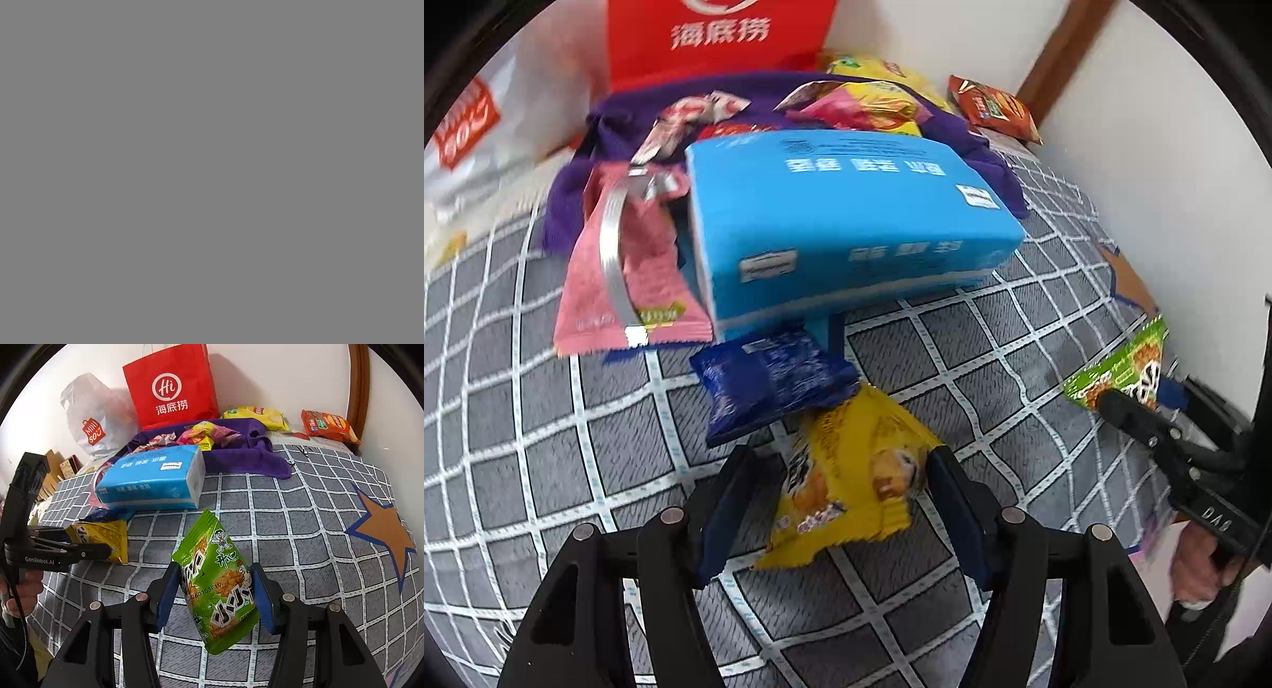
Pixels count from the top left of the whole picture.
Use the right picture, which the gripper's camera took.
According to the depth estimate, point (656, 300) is 11.4 centimetres from the camera.
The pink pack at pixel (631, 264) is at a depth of 10.2 centimetres.
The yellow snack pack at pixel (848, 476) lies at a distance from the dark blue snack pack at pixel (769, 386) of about 3.6 centimetres.
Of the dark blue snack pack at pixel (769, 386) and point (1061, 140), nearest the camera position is the dark blue snack pack at pixel (769, 386).
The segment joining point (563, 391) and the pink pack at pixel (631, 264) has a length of 6.9 centimetres.
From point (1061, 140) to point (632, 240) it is 71.9 centimetres.
